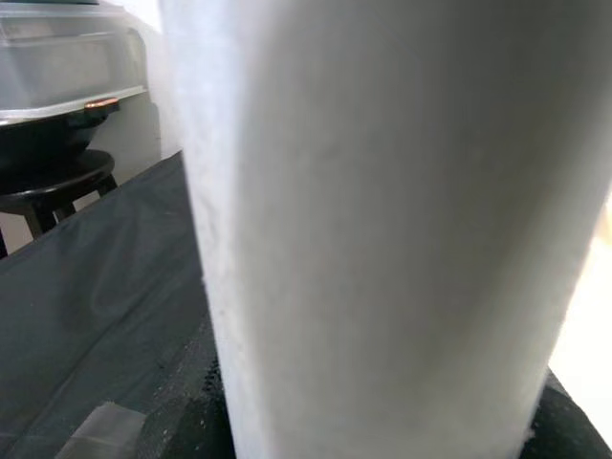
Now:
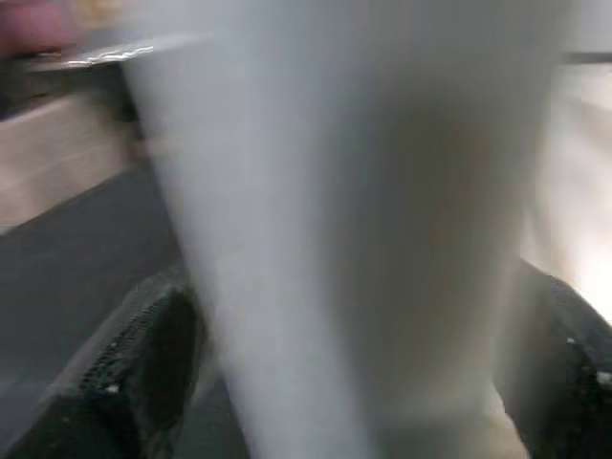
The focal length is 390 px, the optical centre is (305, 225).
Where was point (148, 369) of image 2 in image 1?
on the gripper
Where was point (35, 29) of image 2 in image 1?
out of view
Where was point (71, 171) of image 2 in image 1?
out of view
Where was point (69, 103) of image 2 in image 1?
out of view
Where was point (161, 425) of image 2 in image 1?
on the gripper
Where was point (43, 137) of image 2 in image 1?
out of view
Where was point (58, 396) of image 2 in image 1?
on the gripper
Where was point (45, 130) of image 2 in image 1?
out of view
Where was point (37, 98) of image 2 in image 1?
out of view
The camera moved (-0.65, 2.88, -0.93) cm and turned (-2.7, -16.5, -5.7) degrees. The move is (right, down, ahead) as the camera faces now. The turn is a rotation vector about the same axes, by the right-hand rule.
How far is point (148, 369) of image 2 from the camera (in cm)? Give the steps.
Match in image 1: it moves with the camera, so can't triangulate
Depth: about 7.1 cm
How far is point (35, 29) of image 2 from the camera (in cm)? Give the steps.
Match in image 1: out of view, so can't triangulate
Depth: about 81.6 cm
